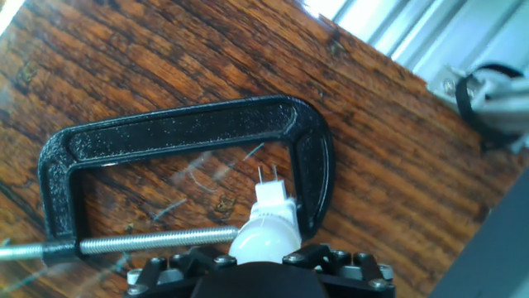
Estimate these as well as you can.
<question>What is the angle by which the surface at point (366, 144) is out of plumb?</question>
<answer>90°.</answer>
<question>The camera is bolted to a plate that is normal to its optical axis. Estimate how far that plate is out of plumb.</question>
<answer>82°.</answer>
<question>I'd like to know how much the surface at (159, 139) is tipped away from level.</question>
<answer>0°.</answer>
